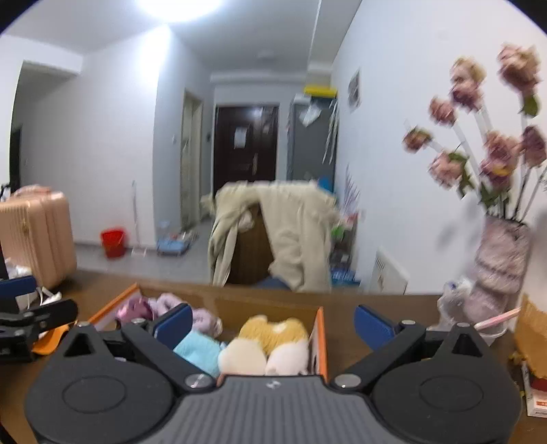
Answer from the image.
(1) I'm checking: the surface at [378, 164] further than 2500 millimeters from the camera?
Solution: No.
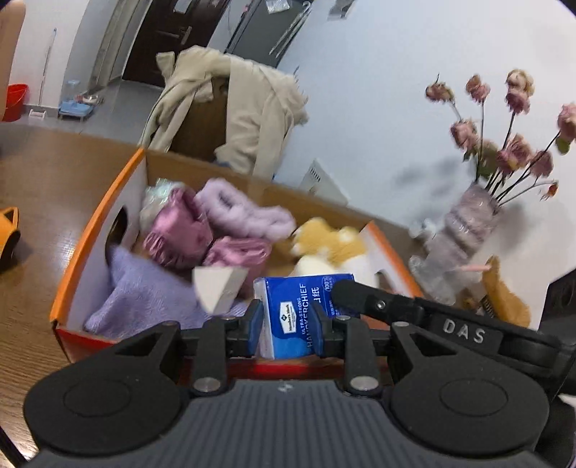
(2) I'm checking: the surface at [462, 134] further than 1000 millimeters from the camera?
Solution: No.
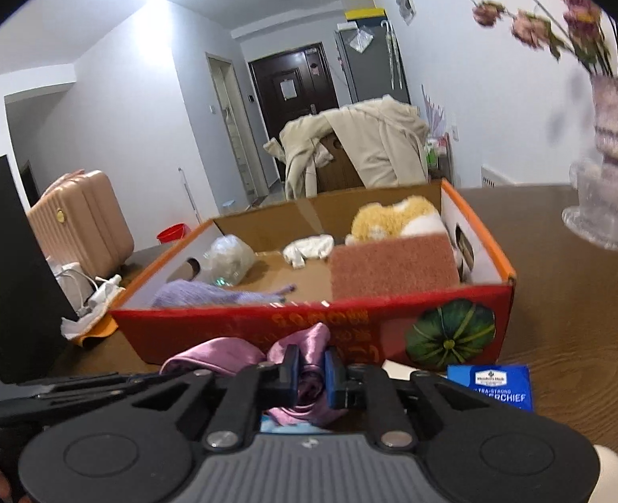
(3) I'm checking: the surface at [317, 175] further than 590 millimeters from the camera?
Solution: Yes.
